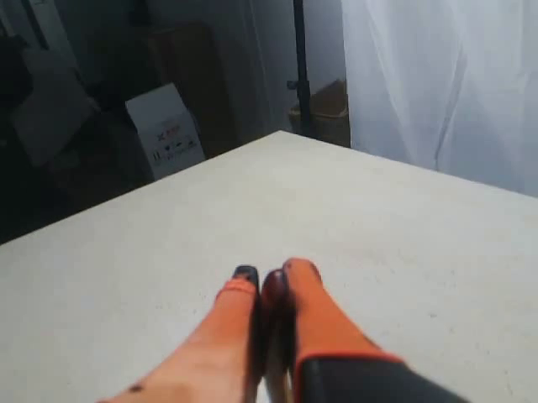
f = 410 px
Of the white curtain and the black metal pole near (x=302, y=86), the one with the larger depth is the black metal pole.
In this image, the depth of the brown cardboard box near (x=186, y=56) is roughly 156 cm.
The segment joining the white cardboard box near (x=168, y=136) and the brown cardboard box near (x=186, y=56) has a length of 35 cm.
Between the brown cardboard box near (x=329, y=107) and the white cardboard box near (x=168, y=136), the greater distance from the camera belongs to the white cardboard box.
